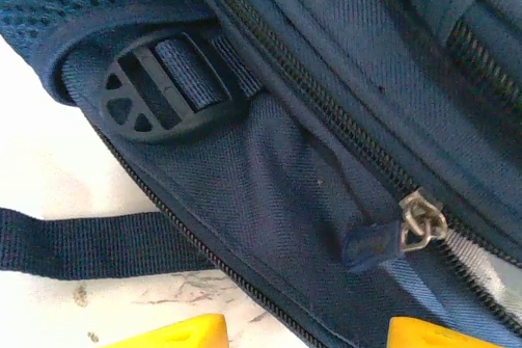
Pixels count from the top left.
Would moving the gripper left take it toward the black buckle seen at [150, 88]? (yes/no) Yes.
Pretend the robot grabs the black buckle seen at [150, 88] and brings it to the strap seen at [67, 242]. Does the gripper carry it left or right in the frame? Left.
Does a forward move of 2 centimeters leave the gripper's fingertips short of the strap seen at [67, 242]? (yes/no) Yes.
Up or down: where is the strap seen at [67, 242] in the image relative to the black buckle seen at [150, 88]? Down.
